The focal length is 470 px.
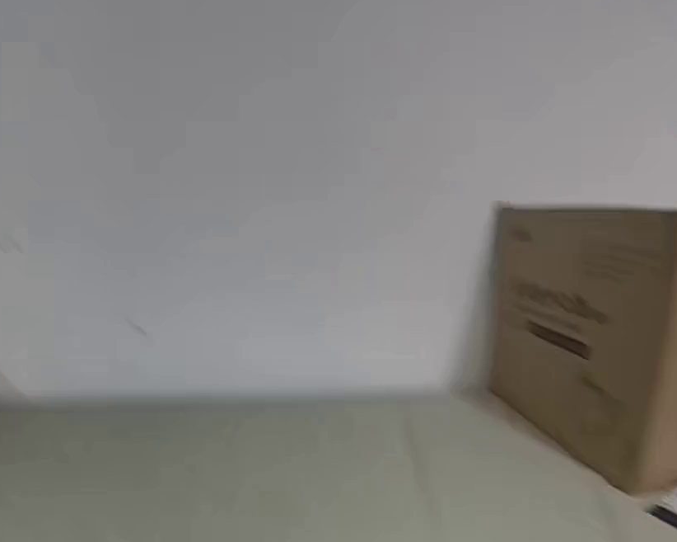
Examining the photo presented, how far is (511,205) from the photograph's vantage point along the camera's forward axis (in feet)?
4.020

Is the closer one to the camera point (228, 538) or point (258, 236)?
point (228, 538)

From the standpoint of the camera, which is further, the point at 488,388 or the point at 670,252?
the point at 488,388

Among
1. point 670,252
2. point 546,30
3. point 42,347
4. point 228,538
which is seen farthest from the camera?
point 546,30

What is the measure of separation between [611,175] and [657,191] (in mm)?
221

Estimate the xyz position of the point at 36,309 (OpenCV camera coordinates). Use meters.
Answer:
(-0.751, 0.068, 1.010)

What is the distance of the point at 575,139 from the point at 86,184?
1319 mm

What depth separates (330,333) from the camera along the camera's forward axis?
1154mm

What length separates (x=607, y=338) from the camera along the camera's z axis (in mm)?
795

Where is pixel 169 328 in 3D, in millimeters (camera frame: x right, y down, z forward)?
(-410, 131, 1080)

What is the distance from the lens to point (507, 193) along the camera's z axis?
48.12 inches

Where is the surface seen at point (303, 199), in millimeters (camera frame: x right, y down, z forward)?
(-83, -174, 1122)

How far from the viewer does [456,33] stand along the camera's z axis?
3.818ft

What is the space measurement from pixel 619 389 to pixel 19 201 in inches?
54.38

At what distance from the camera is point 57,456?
30.31 inches

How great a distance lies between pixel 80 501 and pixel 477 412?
36.40 inches

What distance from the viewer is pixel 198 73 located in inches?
41.40

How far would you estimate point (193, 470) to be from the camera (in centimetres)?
76.4

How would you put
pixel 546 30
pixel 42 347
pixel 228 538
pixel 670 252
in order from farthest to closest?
pixel 546 30, pixel 42 347, pixel 670 252, pixel 228 538

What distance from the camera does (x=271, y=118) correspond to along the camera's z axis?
1.094m

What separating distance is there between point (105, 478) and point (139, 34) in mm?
1010

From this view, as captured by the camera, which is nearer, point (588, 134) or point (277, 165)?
point (277, 165)

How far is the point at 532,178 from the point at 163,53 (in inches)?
39.67
